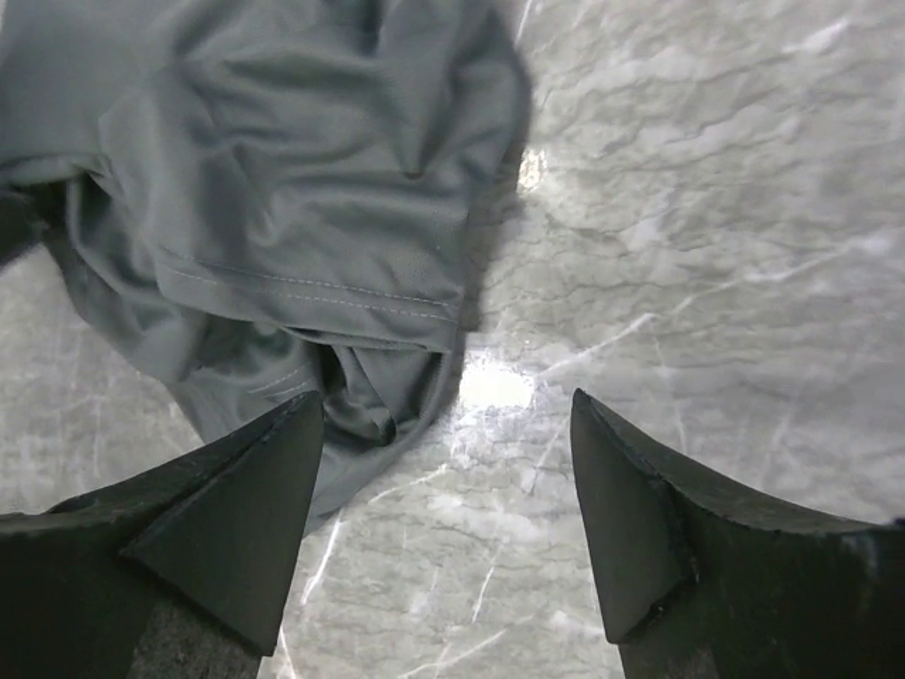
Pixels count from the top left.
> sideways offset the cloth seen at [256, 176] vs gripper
left by 67 millimetres
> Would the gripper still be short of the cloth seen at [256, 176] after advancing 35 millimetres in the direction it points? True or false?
true
